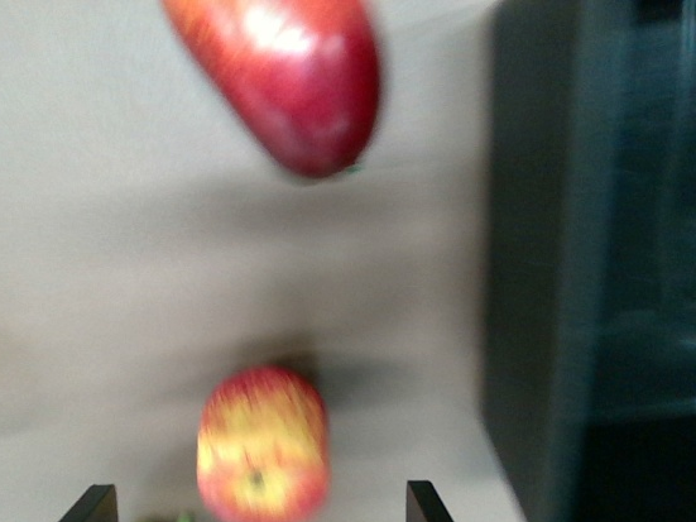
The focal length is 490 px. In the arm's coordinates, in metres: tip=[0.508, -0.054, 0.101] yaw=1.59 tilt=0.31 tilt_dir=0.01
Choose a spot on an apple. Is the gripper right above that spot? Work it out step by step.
Apple: pixel (262, 445)
Where the gripper would land: (276, 344)
Offset right in the image: about -0.004 m
Offset up in the image: about -0.018 m
Image right, in the arm's axes = (cos(yaw), sin(yaw)) = (cos(1.59), sin(1.59)) = (-0.019, 1.000)
Image up, in the arm's axes = (-sin(yaw), cos(yaw)) = (-1.000, -0.019)
Move = offset right * image right + offset up * image up = -0.004 * (-0.019, 1.000) + (-0.018) * (-1.000, -0.019) = (0.018, -0.004) m
Goal = tip + move = (0.508, -0.054) + (0.018, -0.004) = (0.526, -0.058) m
Length of the move = sqrt(0.018^2 + (-0.004)^2) = 0.018 m
Lined up (within 0.02 m)? 0.018 < 0.02, so yes
